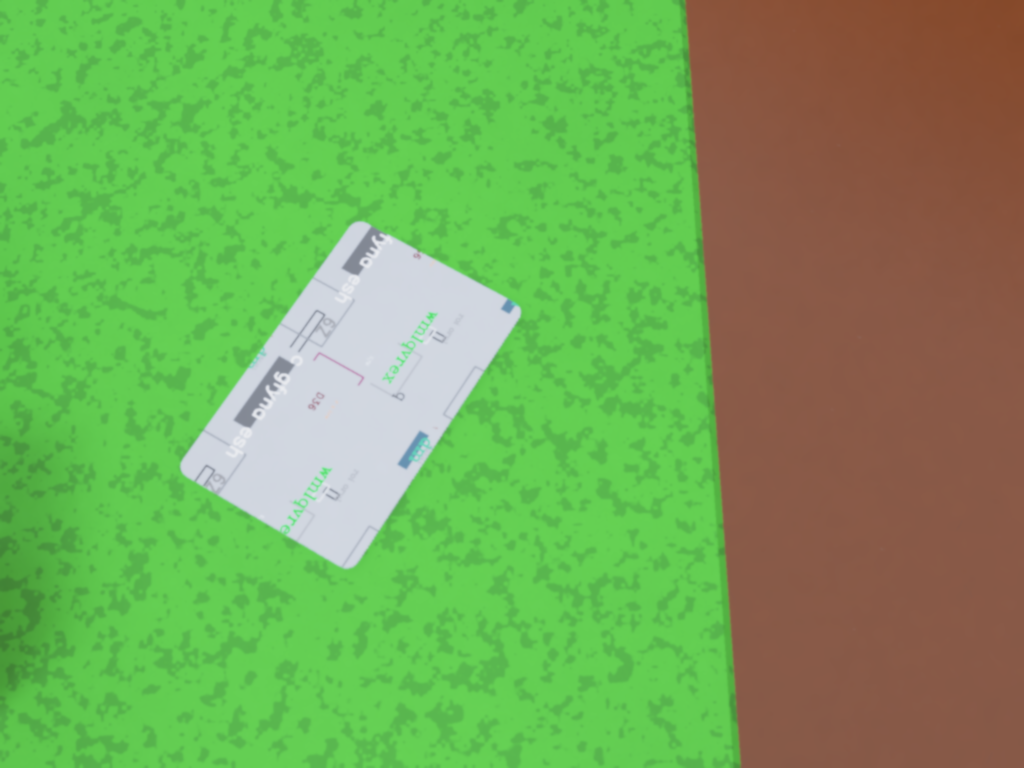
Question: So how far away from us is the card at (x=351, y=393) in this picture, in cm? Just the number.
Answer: 47.0

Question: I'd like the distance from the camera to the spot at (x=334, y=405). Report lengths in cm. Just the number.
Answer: 46.8

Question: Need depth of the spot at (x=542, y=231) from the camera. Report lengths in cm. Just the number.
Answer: 48.9

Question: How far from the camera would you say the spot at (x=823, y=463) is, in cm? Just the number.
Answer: 133.4

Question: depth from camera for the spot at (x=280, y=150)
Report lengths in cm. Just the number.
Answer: 50.0

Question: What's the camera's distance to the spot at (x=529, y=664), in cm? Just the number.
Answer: 44.1

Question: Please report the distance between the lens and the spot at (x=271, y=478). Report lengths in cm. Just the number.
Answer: 46.0

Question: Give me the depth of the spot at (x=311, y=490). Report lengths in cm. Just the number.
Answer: 45.9

